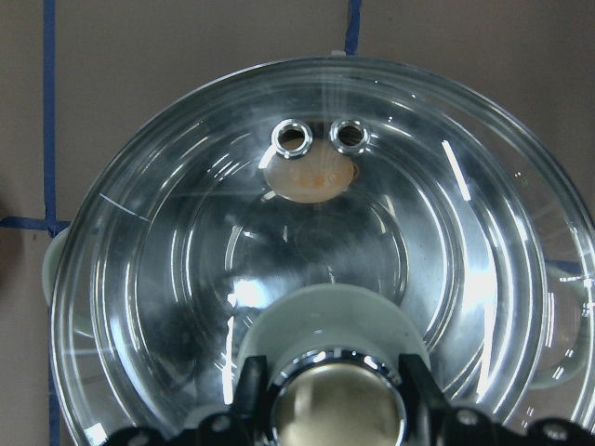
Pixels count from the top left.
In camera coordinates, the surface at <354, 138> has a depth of 24.8 centimetres.
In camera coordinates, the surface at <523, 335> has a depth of 22.5 centimetres.
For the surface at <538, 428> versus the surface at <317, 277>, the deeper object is the surface at <317, 277>.
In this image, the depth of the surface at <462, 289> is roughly 27.4 centimetres.
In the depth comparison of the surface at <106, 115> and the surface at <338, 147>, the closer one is the surface at <338, 147>.
